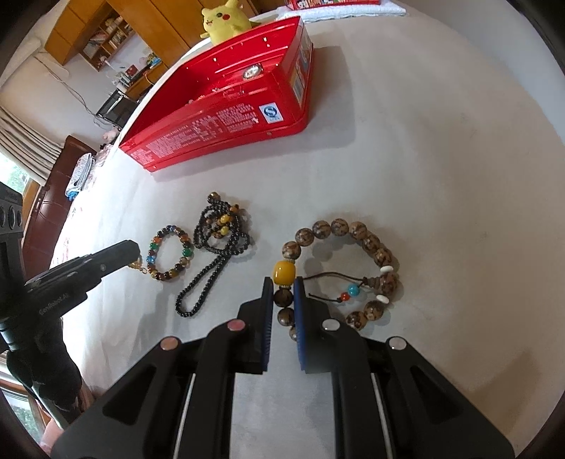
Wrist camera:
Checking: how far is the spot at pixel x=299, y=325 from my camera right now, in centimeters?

8.2 cm

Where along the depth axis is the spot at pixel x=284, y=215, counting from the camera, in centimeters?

16.0 cm

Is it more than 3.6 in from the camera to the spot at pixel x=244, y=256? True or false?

true

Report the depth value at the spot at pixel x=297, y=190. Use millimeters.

164 mm

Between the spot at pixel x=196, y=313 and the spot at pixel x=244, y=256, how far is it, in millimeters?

63 mm

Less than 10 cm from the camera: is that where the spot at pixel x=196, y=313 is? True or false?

false

